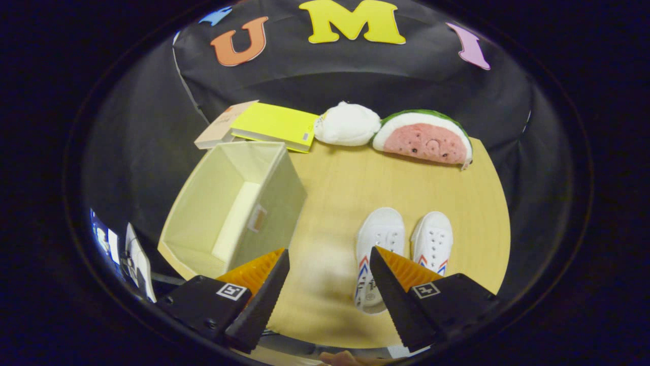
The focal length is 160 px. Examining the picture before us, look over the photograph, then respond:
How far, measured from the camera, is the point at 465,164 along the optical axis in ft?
1.140

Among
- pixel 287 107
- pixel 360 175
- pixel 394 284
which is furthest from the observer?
pixel 287 107

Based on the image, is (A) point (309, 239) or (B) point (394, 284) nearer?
(B) point (394, 284)

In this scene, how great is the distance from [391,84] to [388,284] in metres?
0.680

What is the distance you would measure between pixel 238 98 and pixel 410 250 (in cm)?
92.9

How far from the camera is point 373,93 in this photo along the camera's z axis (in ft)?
1.714

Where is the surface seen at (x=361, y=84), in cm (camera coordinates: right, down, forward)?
(12.3, -44.9, 49.8)

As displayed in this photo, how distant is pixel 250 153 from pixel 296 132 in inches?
7.69

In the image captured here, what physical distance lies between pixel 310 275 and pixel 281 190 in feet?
0.655

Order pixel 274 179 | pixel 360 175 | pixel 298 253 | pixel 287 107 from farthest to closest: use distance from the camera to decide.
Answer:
pixel 287 107 → pixel 360 175 → pixel 298 253 → pixel 274 179

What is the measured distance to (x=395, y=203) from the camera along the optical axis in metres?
0.353

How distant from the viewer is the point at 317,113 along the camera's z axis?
64.5 centimetres

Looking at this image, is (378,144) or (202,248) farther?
(378,144)

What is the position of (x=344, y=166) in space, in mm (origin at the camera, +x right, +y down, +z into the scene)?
(38, -62, 437)

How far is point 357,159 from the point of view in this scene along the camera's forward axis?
0.447 m

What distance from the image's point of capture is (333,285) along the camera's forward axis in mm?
261

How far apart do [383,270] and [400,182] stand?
321 mm

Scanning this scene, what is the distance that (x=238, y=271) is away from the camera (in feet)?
0.299

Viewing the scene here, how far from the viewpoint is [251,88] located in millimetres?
536

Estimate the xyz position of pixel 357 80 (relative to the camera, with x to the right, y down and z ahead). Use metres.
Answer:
(0.106, -0.462, 0.484)

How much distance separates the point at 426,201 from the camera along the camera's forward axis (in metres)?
0.342

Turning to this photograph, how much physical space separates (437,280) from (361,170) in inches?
14.80

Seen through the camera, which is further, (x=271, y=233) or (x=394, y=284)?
(x=271, y=233)
